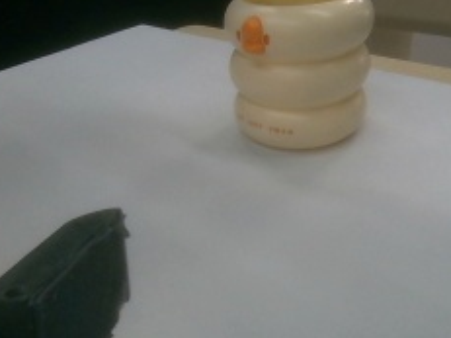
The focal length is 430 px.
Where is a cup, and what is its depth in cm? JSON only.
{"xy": [299, 63], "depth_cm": 27.2}
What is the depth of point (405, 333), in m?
0.188
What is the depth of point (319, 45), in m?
0.263
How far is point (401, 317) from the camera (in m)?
0.194
